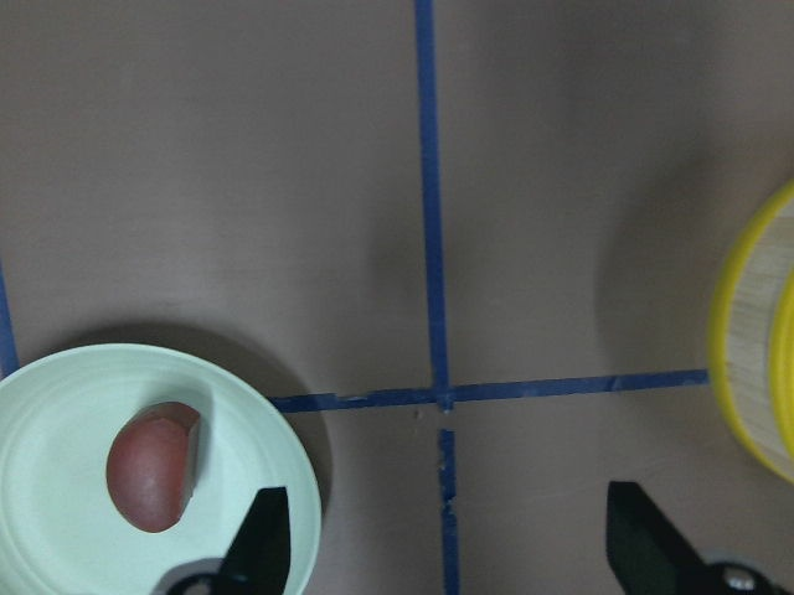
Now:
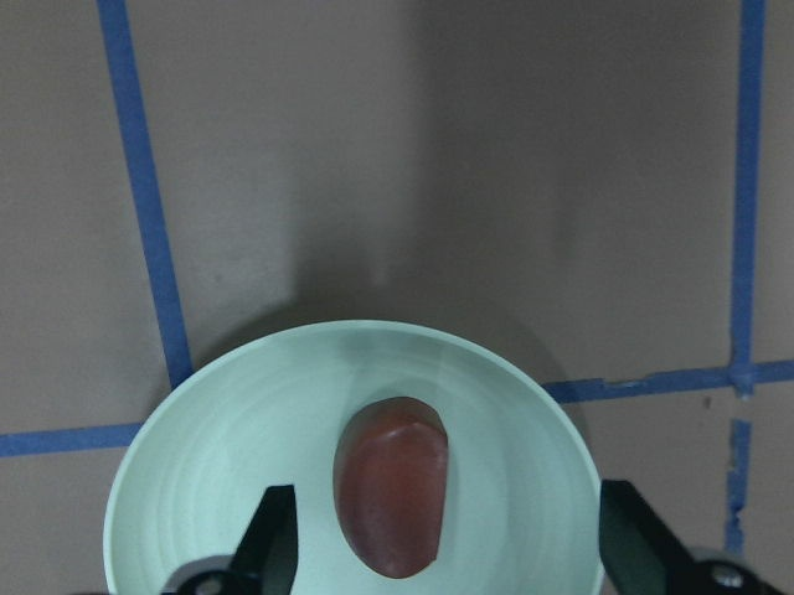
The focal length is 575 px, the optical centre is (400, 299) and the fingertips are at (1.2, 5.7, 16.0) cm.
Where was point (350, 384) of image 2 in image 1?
[138, 391]
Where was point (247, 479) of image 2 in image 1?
[59, 460]
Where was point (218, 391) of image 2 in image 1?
[32, 390]
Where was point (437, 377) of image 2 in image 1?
[203, 389]
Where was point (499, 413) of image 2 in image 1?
[248, 417]
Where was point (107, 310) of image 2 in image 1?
out of view
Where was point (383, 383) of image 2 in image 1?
[163, 391]
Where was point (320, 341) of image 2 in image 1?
[107, 357]
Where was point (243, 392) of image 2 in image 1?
[54, 393]
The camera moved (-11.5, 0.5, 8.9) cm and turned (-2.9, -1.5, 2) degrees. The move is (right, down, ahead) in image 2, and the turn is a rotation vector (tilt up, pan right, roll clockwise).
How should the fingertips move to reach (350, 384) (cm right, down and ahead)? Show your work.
In image 1: (138, 391)
Lens distortion: small
Corrected for the turn = (138, 391) rotated by (2.9, 1.5, -2) degrees = (161, 369)
Shift in x = 161 - 350 = -189 px
Pixels from centre = 161 - 400 = -239 px
Depth = (focal length · move right - pixels from centre · move ahead) / shift = (575 · (-11.5) - (-239) · 8.9) / (-189) = (-6612.5 - (-2127.1)) / (-189) = -4485.4 / (-189) = 23.7 cm
Right of the camera = (x - centre x) · depth / focal length = (350 - 400) · 23.7 / 575 = -2.1 cm
Down from the camera = (y - centre y) · depth / focal length = (384 - 299) · 23.7 / 575 = 3.5 cm
Offset = (right, down, depth) - fingertips = (-2.1, 3.5, 23.7) - (1.2, 5.7, 16.0) = (-3.3, -2.2, 7.7) cm
Between the fingers? no
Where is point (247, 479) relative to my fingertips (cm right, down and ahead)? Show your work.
In image 1: (59, 460)
Lens distortion: small
Corrected for the turn = (59, 460) rotated by (2.9, 1.5, -2) degrees = (88, 438)
Shift in x = 88 - 247 = -159 px
Pixels from centre = 88 - 400 = -312 px
Depth = (focal length · move right - pixels from centre · move ahead) / shift = (575 · (-11.5) - (-312) · 8.9) / (-159) = (-6612.5 - (-2776.8)) / (-159) = -3835.7 / (-159) = 24.1 cm
Right of the camera = (x - centre x) · depth / focal length = (247 - 400) · 24.1 / 575 = -6.4 cm
Down from the camera = (y - centre y) · depth / focal length = (479 - 299) · 24.1 / 575 = 7.5 cm
Offset = (right, down, depth) - fingertips = (-6.4, 7.5, 24.1) - (1.2, 5.7, 16.0) = (-7.6, 1.8, 8.1) cm
Between the fingers? no
